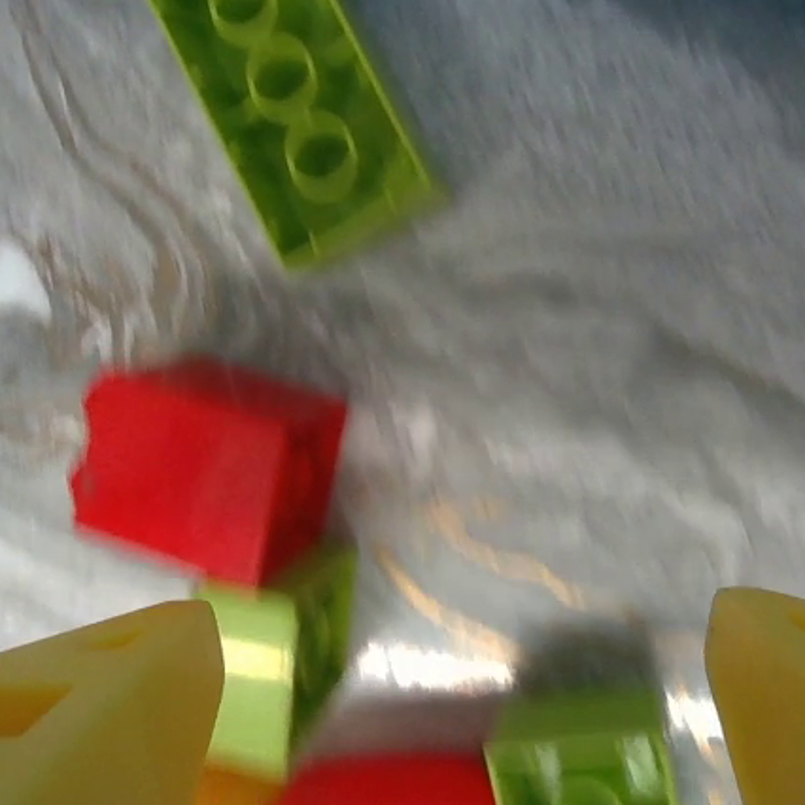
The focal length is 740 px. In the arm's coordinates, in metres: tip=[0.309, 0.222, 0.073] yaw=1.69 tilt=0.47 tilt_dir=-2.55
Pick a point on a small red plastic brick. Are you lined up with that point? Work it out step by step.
Small red plastic brick: at (208, 467)
Where the gripper would land: (525, 518)
Error right in the image ≈ -0.051 m
Error up in the image ≈ 0.015 m
Image right, in the arm's axes = (cos(yaw), sin(yaw)) = (cos(1.69), sin(1.69)) = (-0.119, 0.993)
Image up, in the arm's axes = (-sin(yaw), cos(yaw)) = (-0.993, -0.119)
Move = error right × image right + error up × image up = -0.051 × (-0.119, 0.993) + 0.015 × (-0.993, -0.119) = (-0.009, -0.052) m
New position = tip + move = (0.309, 0.222) + (-0.009, -0.052) = (0.300, 0.170) m
Distance to move = √((-0.009)² + (-0.052)²) = 0.053 m
Lined up (within 0.02 m)? 0.053 ≥ 0.02, so no
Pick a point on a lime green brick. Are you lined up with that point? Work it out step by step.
Lime green brick: at (286, 652)
Where the gripper would land: (525, 518)
Error right in the image ≈ -0.037 m
Error up in the image ≈ -0.017 m
Image right, in the arm's axes = (cos(yaw), sin(yaw)) = (cos(1.69), sin(1.69)) = (-0.119, 0.993)
Image up, in the arm's axes = (-sin(yaw), cos(yaw)) = (-0.993, -0.119)
Move = error right × image right + error up × image up = -0.037 × (-0.119, 0.993) + (-0.017) × (-0.993, -0.119) = (0.021, -0.035) m
New position = tip + move = (0.309, 0.222) + (0.021, -0.035) = (0.330, 0.187) m
Distance to move = √(0.021² + (-0.035)²) = 0.041 m
Lined up (within 0.02 m)? 0.041 ≥ 0.02, so no
